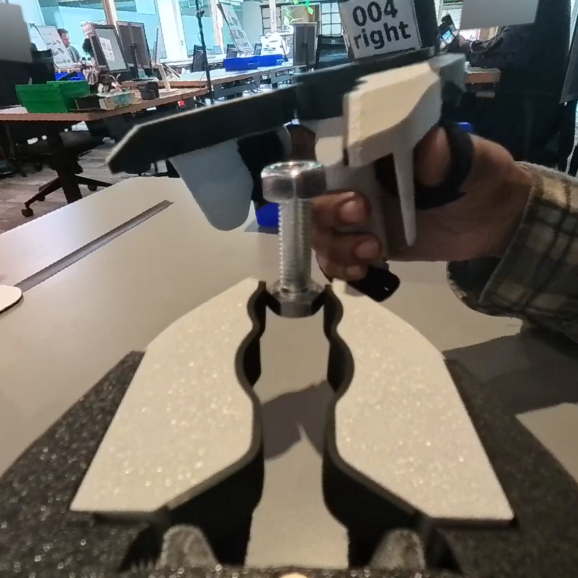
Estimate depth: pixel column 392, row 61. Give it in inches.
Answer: 7.3in
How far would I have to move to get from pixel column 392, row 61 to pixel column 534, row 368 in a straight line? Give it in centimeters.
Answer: 23.7cm
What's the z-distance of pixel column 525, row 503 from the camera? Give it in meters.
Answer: 0.062m
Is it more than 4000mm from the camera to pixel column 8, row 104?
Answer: no
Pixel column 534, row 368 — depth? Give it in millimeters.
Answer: 300mm
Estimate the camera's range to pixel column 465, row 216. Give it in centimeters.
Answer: 22.9cm
